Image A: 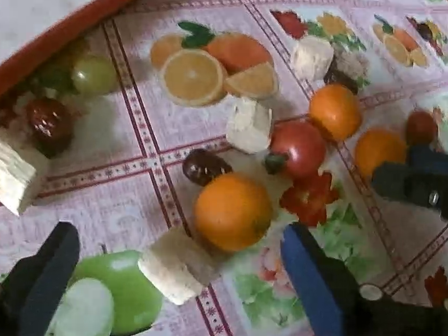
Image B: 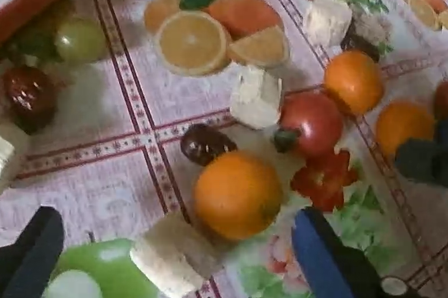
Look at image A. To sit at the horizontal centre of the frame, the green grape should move right.
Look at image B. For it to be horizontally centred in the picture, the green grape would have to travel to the right.
